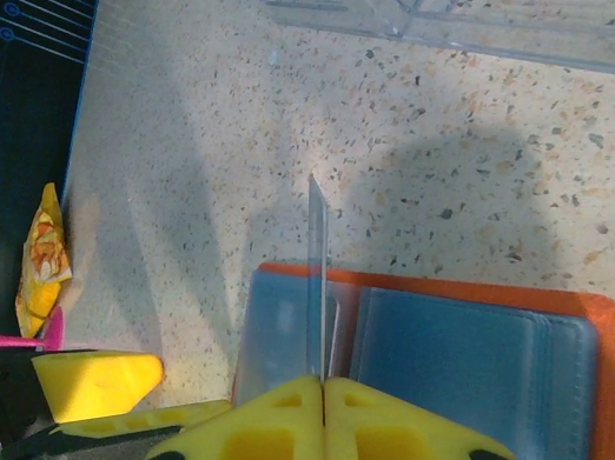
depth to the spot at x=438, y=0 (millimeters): 150
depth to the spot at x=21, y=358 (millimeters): 228
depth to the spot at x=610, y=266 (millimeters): 98
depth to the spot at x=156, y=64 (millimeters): 379
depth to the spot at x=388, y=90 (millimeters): 162
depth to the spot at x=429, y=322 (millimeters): 117
